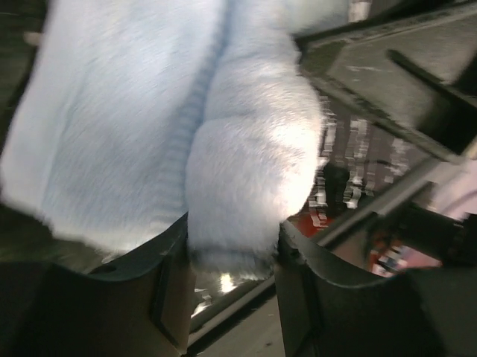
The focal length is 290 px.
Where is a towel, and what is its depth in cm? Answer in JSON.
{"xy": [162, 109], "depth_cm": 15.3}
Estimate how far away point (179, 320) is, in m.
0.087
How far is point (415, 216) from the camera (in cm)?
41.2
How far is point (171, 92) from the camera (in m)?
0.153
